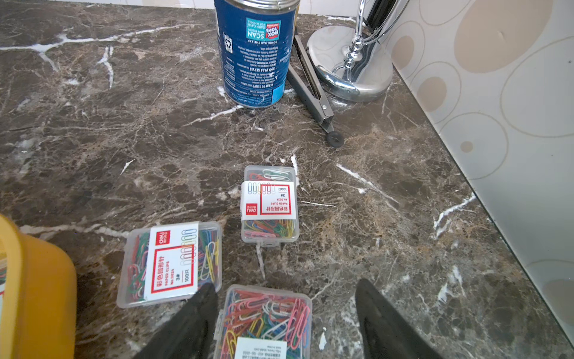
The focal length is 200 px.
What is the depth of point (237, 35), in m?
0.187
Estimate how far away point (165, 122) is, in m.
0.229
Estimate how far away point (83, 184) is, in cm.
18.7
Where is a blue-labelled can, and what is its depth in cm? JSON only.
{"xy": [256, 24], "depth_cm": 17.8}
